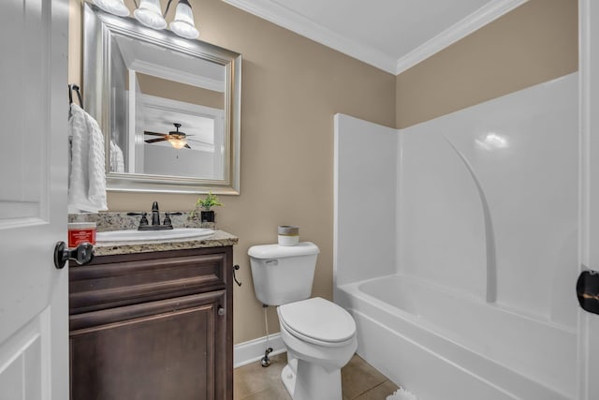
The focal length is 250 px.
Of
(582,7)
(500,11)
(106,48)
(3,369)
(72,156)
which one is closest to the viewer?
(3,369)

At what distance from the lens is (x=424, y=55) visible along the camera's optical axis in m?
2.22

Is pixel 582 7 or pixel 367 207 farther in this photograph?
pixel 367 207

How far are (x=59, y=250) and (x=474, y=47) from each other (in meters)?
2.67

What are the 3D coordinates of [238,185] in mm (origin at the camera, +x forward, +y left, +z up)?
(1651, 410, 100)

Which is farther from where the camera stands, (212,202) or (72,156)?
(212,202)

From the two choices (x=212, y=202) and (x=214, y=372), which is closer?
(x=214, y=372)

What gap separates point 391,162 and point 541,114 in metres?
1.06

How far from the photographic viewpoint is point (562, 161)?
4.77ft

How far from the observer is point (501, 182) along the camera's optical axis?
5.60 ft

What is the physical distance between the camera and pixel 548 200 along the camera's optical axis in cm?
151

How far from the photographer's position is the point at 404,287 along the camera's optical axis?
87.3 inches

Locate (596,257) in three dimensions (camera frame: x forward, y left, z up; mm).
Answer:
(592, -712, -137)

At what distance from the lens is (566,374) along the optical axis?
1.31 m

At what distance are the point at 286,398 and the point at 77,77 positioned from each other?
2028 millimetres

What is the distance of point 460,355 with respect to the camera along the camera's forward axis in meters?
1.23

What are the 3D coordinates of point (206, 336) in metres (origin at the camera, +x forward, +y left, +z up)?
(1.04, 0.39, -0.58)

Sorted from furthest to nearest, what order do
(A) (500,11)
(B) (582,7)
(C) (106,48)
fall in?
(A) (500,11) > (C) (106,48) > (B) (582,7)

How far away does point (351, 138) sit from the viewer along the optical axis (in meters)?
2.12

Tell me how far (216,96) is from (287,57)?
2.16 ft

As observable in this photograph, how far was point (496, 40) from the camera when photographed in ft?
5.88

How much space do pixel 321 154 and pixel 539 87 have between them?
1.43 metres

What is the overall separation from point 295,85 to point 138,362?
6.12ft
